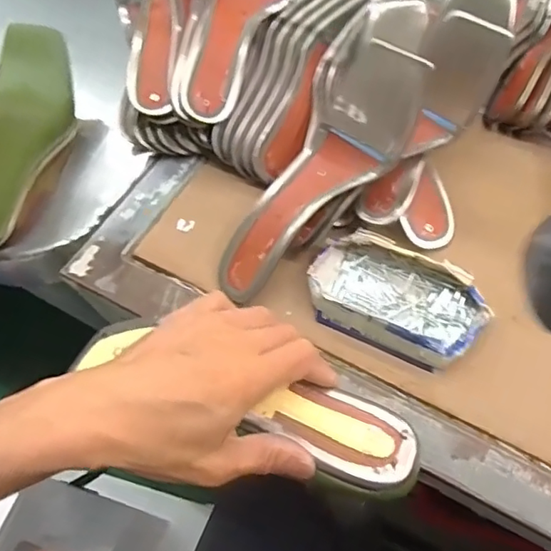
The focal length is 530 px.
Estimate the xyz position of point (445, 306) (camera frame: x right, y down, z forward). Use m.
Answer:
(0.132, 0.024, 0.403)

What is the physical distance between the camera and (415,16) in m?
0.469

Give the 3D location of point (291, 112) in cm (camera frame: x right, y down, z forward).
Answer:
(1.7, -14.8, 48.5)

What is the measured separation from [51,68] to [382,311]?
0.407 meters

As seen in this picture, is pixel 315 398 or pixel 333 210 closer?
pixel 315 398

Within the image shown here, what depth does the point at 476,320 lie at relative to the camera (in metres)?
0.385

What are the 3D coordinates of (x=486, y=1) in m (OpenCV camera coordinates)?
(0.179, -0.231, 0.436)

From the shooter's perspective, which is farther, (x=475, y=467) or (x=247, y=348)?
(x=475, y=467)

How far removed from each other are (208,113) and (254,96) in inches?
1.76

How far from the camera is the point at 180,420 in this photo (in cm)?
26.7

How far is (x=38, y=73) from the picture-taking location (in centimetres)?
55.2

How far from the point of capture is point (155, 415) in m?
0.265

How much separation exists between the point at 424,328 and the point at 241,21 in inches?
12.83

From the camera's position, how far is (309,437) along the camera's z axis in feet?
1.023

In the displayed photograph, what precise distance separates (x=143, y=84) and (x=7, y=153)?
0.136m

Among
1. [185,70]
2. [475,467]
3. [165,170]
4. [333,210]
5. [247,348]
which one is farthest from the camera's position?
[165,170]

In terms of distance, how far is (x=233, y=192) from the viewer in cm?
49.5

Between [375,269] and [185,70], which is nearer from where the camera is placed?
[375,269]

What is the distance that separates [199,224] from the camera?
48.8cm

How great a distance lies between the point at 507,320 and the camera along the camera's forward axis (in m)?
0.394

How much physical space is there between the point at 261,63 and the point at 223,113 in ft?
0.223

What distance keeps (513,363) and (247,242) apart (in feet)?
0.742

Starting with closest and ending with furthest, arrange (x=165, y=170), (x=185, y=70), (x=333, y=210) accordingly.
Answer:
(x=333, y=210), (x=185, y=70), (x=165, y=170)
